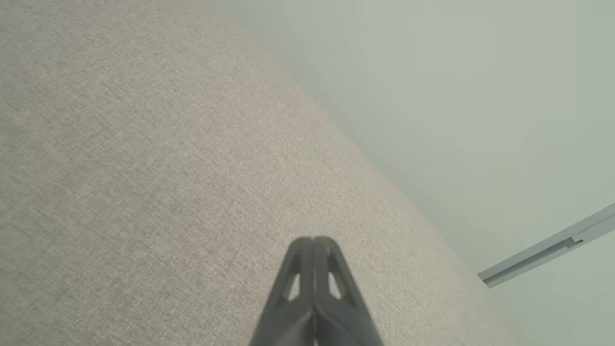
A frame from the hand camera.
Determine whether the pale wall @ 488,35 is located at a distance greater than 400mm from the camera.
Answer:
Yes.
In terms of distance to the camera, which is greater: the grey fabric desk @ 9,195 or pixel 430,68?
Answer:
It's pixel 430,68.
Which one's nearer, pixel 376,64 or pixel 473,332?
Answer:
Pixel 473,332 sits closer.
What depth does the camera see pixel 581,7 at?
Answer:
Pixel 581,7 sits about 639mm away.
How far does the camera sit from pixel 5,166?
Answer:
I'd estimate 165mm.
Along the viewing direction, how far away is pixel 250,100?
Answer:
About 349mm.
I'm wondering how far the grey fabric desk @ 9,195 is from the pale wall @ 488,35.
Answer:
About 739mm.
